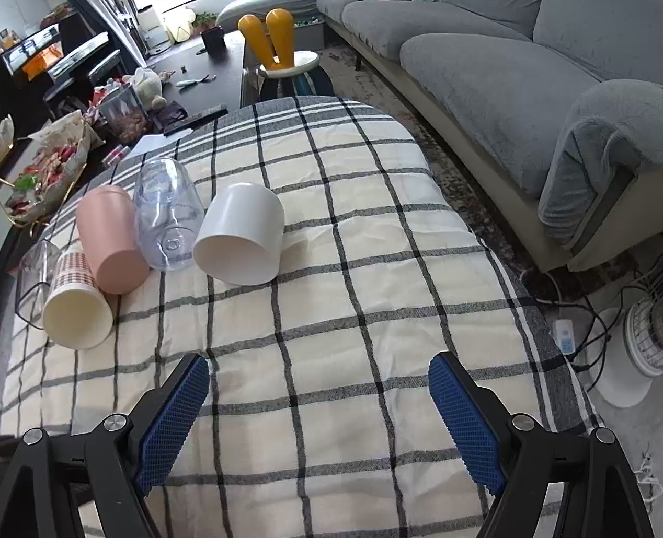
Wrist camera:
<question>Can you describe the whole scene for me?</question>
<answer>This looks like a living room, with a cloth-covered table in front and a grey sofa on the right. Several cups lie together on the left side of the cloth, and a dark table with assorted items stands behind them. Two gripper fingers with blue pads reach in from the bottom, and some cables lie on the floor to the right.</answer>
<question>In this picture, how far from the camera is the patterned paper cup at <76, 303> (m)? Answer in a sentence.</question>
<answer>The picture puts the patterned paper cup at <76, 303> at a depth of 0.22 m.</answer>
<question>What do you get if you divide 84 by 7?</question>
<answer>84 divided by 7 is 12.</answer>
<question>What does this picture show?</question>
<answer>A two-fingered gripper reaches over a table covered with a checked cloth, where several cups lie on their sides near a grey sofa.</answer>
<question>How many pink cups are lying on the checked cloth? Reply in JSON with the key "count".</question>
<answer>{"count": 1}</answer>
